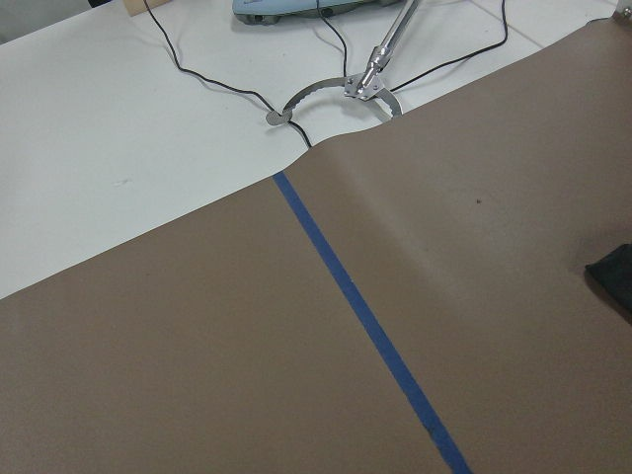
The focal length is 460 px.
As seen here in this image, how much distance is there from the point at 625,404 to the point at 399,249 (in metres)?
0.162

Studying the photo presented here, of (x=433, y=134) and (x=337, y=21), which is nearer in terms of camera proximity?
(x=433, y=134)

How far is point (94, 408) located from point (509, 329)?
0.902ft

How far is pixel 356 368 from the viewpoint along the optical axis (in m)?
0.291

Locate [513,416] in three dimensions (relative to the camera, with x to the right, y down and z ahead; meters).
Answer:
(0.112, 0.101, 0.261)

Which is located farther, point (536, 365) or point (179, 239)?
point (179, 239)

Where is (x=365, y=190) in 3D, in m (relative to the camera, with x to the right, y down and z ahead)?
(0.040, -0.040, 0.371)

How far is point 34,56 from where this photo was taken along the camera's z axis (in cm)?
78.6

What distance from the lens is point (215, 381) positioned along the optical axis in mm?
301

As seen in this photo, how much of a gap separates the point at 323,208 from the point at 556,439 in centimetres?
21.8

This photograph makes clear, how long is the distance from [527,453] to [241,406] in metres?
0.168

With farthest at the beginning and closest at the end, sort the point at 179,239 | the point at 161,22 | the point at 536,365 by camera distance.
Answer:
1. the point at 161,22
2. the point at 179,239
3. the point at 536,365

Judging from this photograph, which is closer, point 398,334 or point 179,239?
point 398,334

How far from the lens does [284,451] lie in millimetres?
270

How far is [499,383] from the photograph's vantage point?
272 mm

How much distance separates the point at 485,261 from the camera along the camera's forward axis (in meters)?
0.320

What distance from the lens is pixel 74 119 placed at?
664 mm

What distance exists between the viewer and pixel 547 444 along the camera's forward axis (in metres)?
0.250

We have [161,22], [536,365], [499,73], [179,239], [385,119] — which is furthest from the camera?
[161,22]

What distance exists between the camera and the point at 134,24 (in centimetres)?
79.8

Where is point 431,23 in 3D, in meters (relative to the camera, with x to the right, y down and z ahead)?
(0.168, -0.317, 0.672)

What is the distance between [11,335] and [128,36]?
0.608 metres

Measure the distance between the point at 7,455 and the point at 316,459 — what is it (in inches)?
7.98
